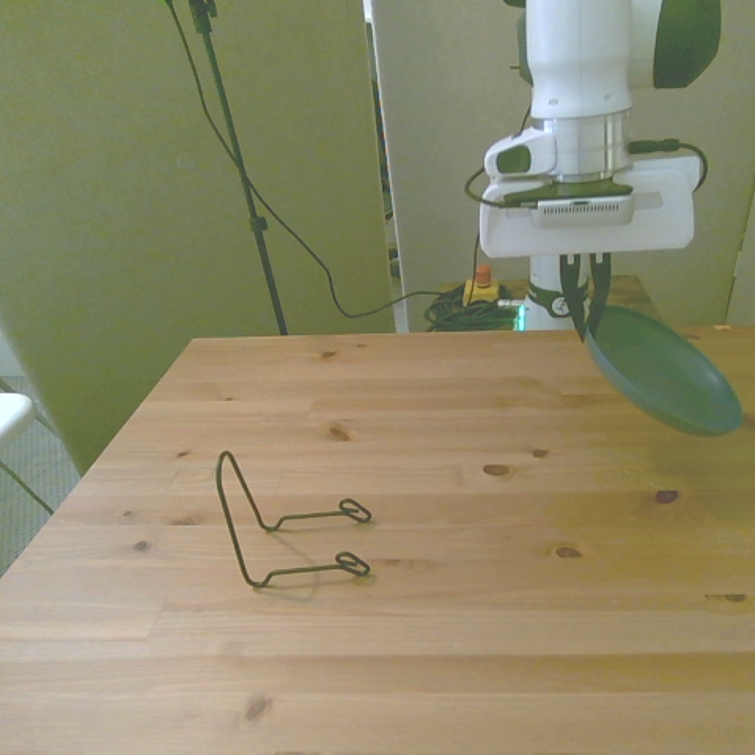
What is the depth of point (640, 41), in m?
0.54
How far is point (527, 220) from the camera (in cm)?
57.8
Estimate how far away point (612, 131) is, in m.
0.51
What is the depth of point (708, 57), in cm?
55.5
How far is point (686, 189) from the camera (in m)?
0.54
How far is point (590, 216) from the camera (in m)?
0.57
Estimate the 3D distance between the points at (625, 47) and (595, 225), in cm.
14.6
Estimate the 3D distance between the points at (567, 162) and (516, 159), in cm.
4.5
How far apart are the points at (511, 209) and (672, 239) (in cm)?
15.0
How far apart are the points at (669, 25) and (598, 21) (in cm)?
10.4
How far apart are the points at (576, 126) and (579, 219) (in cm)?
8.8
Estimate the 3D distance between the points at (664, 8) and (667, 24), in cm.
1.3
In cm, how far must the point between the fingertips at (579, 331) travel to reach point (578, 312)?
2.9
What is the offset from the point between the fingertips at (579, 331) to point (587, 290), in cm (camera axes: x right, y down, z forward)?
0.1, -3.8, -3.6
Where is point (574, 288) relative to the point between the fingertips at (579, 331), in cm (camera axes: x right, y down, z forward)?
-1.1, -4.0, -3.4
